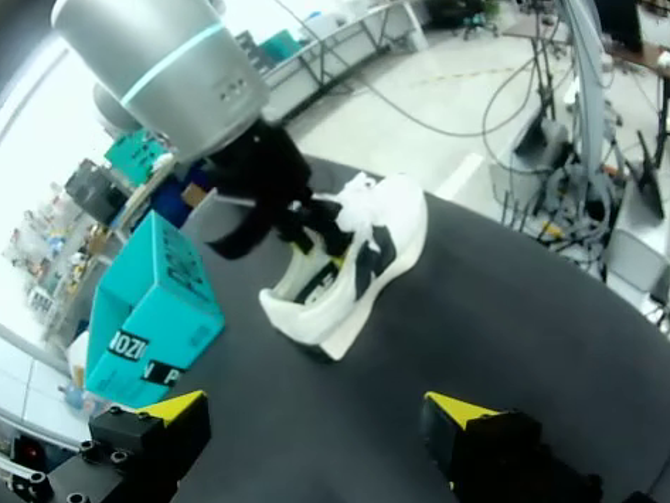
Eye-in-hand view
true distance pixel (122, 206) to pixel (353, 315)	266 cm
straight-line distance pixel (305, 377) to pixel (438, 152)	174 cm
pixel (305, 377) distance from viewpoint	36 cm
